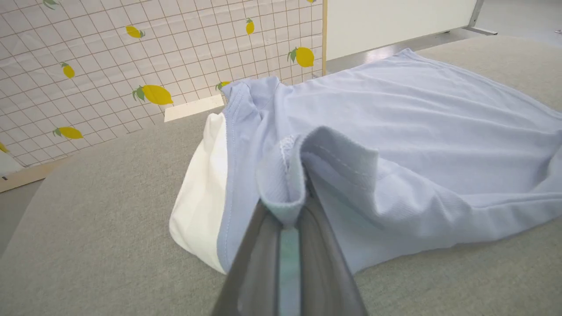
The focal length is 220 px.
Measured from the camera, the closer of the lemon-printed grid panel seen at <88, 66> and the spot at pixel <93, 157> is the spot at pixel <93, 157>.
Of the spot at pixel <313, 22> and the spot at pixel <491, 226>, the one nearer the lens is the spot at pixel <491, 226>.
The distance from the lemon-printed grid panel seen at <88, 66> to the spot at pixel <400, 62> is 34.5 in.
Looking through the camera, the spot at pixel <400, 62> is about 16.2 in away.
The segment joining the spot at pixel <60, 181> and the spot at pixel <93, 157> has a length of 2.1 in.
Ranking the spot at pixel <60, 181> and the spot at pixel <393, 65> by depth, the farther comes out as the spot at pixel <393, 65>.
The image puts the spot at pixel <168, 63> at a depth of 28.6 in.
